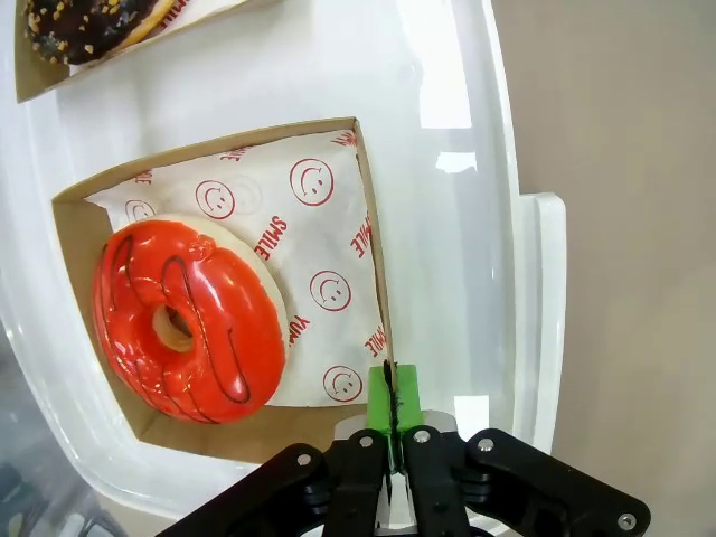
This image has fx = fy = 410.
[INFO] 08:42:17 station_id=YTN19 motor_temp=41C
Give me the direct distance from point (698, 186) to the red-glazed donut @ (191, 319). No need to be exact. About 22 cm.
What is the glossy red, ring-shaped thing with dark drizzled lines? A red-glazed donut
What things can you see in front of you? I can see a red-glazed donut, a chocolate-topped donut, two cardboard trays, printed smiley-face paper and a large white tray.
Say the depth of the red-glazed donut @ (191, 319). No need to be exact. About 14 cm.
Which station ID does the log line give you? The station ID in the log line is YTN19.
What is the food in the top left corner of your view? A chocolate-glazed donut with crumbly topping
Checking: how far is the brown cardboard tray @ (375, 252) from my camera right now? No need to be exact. About 15 cm.
